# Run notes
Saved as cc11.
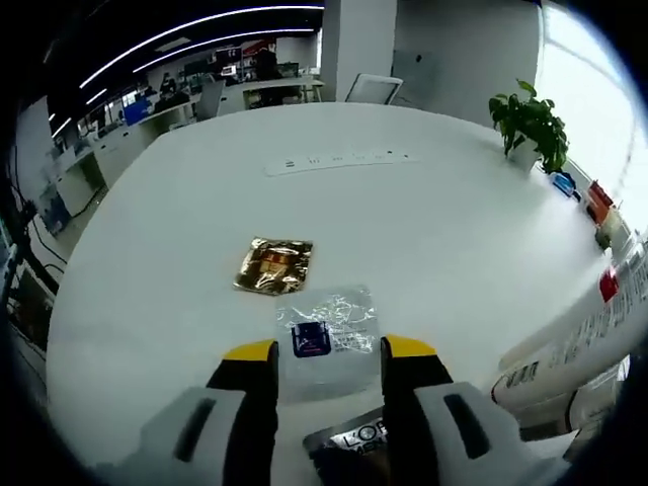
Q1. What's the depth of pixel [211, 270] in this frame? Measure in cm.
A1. ~18.9 centimeters

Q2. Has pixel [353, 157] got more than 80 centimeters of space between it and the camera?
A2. no

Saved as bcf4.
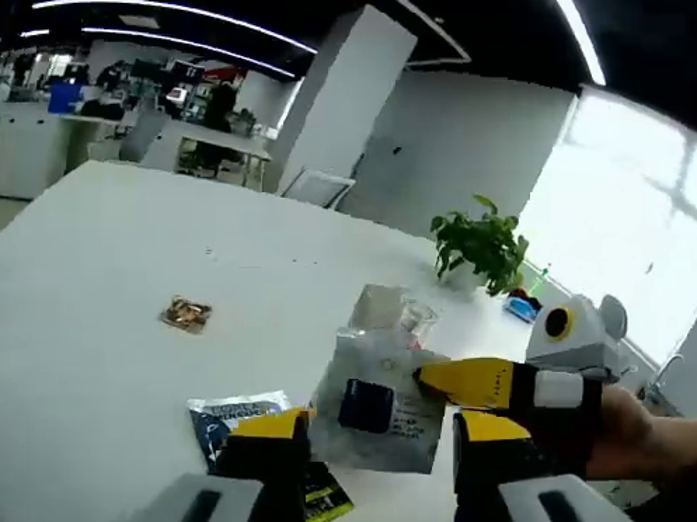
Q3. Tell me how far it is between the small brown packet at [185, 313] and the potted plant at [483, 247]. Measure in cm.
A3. ~86.5 centimeters

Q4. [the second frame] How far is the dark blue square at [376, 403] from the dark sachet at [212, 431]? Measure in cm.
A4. ~20.9 centimeters

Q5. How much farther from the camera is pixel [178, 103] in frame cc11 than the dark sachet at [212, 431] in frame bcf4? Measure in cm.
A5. 117.4 centimeters

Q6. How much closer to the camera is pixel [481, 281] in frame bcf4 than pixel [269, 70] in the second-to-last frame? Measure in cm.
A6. 148.8 centimeters

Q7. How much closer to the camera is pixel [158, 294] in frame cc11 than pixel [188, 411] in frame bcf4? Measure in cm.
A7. 7.8 centimeters

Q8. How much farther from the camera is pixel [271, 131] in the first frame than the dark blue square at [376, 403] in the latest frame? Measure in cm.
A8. 35.3 centimeters

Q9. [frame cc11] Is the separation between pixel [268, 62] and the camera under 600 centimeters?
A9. yes

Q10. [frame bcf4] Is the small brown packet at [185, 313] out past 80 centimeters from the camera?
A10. no

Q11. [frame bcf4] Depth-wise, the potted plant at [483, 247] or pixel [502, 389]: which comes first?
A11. pixel [502, 389]

